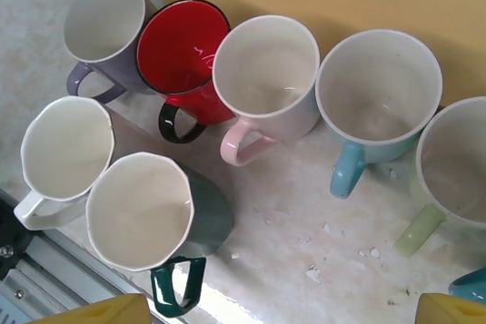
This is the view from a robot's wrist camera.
**Question:** Viewing this photo the right way up, on which side of the blue handle at (350,167) does the white mug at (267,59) appear: left or right?
**Answer:** left

**Question:** If you stood behind the camera looking the way it points, which hand would be on the side of the blue handle at (350,167): right or left?
**Answer:** right

**Question:** Ranking the objects by how close they appear to the image's bottom edge, closest first, does the white mug rank above the blue handle at (350,167)?
**Answer:** no

**Question:** Is it true that the part of the tan board at (481,9) is anywhere but the left half of the image?
**Answer:** yes

